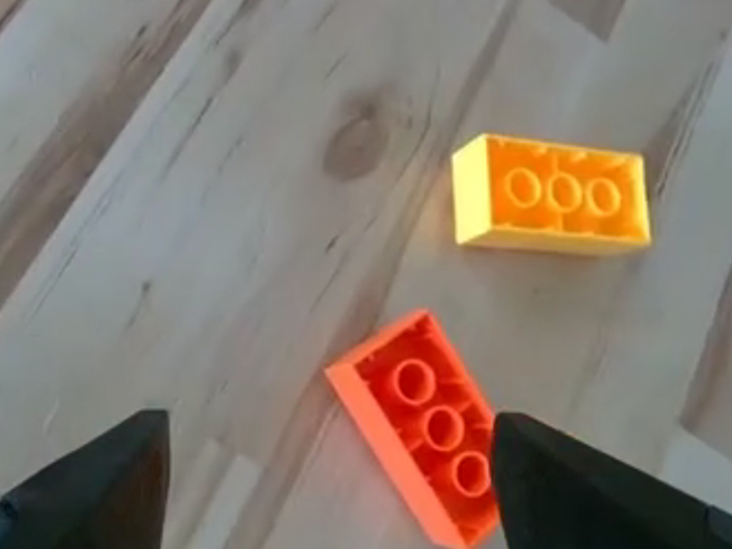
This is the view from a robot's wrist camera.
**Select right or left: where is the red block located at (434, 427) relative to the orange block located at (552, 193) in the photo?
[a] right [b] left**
[b] left

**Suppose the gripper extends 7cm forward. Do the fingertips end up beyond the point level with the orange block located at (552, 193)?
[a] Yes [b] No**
[b] No

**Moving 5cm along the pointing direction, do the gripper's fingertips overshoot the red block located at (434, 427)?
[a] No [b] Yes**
[a] No

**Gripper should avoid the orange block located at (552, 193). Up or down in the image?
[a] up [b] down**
[b] down

